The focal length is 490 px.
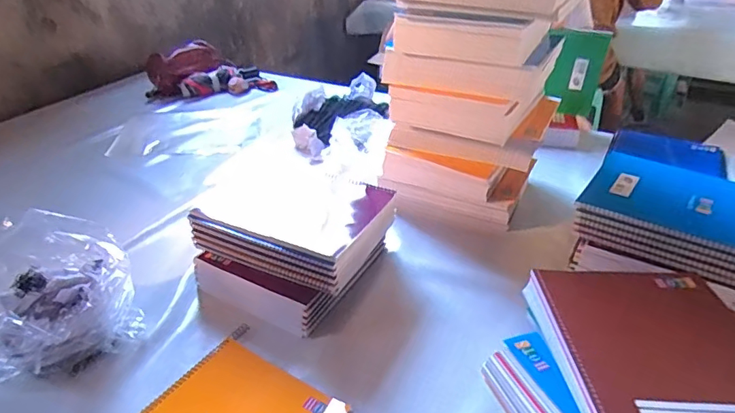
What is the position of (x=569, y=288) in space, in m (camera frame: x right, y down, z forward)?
(0.263, 0.109, 0.661)

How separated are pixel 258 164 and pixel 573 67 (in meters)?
0.716

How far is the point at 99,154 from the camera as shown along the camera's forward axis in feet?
3.560

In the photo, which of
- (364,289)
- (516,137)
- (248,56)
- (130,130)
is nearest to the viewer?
(364,289)

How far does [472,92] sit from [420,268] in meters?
0.294

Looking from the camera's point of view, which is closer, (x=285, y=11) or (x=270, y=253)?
(x=270, y=253)

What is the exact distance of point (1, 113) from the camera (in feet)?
4.231

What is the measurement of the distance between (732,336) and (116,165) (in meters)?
1.107

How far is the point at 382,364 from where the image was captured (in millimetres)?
624

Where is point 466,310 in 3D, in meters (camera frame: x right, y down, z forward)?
(0.141, 0.152, 0.710)

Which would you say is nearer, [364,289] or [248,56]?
[364,289]

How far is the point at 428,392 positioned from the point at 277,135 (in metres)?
0.759

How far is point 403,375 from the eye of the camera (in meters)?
0.609

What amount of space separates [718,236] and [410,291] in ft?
1.339

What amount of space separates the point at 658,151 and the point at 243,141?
91.6 cm

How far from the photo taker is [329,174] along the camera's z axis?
3.435 feet

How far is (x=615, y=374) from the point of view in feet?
1.882

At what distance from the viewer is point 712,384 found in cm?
52.9

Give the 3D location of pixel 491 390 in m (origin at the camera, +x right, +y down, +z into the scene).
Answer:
(0.146, 0.220, 0.580)

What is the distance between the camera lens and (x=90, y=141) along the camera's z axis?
1126 millimetres

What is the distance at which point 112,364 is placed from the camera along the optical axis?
0.592 meters

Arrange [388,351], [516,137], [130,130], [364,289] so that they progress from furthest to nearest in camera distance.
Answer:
[130,130] → [516,137] → [364,289] → [388,351]

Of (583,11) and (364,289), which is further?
(583,11)
